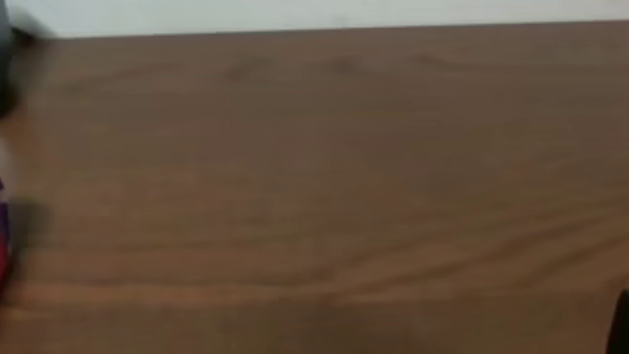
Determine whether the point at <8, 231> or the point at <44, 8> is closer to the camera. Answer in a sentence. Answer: Between the point at <44, 8> and the point at <8, 231>, the nearer to the camera turns out to be the point at <8, 231>.
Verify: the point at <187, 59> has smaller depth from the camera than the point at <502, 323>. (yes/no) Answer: no
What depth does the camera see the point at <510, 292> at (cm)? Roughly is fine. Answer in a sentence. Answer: Looking through the camera, the point at <510, 292> is about 33 centimetres away.
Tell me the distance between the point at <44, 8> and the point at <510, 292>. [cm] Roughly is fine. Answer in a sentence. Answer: The straight-line distance between the point at <44, 8> and the point at <510, 292> is 47 centimetres.
